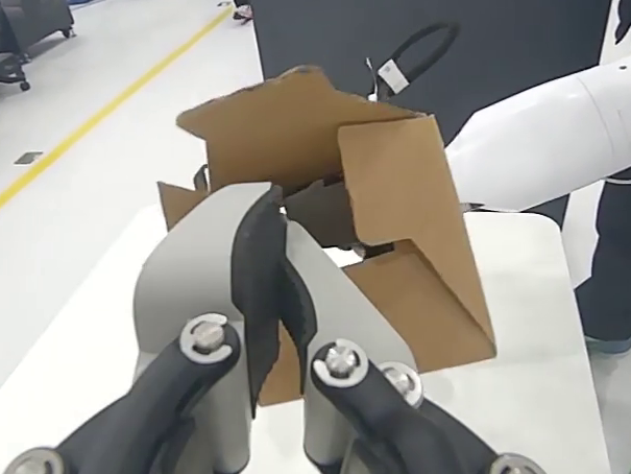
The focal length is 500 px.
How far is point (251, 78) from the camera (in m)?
2.986
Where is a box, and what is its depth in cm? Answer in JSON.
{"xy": [432, 261], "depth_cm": 15.5}
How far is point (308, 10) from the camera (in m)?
1.086
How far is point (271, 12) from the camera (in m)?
1.113
